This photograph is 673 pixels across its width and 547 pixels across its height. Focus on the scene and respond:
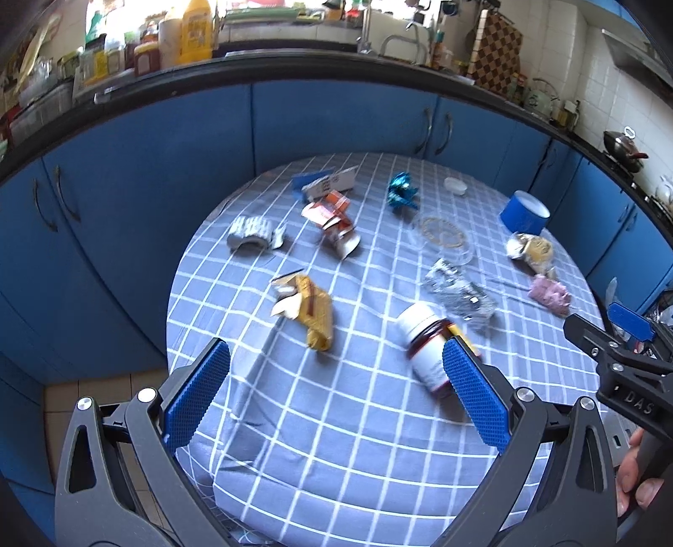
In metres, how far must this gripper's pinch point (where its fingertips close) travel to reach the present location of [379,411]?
0.078

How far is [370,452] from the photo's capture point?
0.142 metres

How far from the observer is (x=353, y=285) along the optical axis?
0.237m

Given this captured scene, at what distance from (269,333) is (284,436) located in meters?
0.080

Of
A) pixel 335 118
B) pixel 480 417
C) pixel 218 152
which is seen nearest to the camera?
pixel 480 417

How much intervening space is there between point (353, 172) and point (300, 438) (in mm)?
310

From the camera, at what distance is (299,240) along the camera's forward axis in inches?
10.64

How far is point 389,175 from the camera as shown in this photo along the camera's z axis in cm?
39.7

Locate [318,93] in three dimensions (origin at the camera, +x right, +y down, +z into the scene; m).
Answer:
(-0.027, -0.281, 0.342)

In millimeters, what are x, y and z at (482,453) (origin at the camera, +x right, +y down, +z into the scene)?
(112, 139, 137)

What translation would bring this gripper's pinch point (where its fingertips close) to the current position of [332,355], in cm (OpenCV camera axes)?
(-0.2, 2.9, 6.0)

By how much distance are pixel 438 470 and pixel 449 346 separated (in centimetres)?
10.9

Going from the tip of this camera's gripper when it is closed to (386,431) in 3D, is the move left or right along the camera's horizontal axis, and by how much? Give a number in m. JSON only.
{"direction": "right", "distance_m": 0.035}

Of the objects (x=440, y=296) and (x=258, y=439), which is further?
(x=440, y=296)

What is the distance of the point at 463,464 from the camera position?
0.133 meters

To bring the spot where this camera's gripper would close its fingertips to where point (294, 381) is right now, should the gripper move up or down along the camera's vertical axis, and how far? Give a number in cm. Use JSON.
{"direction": "down", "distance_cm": 4.4}

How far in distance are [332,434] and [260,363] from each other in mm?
73

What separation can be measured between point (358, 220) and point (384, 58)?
809 mm

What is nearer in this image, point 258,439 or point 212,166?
point 258,439

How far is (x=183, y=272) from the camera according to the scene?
0.227m

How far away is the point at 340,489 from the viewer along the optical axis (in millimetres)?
123

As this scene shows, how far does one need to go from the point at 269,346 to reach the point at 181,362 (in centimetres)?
7.4

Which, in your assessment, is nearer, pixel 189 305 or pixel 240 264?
pixel 189 305

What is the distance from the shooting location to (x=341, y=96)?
360 mm

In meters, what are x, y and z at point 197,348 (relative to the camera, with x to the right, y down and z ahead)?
(-0.110, 0.061, 0.178)

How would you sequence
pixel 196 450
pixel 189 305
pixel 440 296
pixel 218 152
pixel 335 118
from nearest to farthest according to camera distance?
pixel 196 450 < pixel 189 305 < pixel 440 296 < pixel 218 152 < pixel 335 118

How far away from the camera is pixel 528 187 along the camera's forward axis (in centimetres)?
85.4
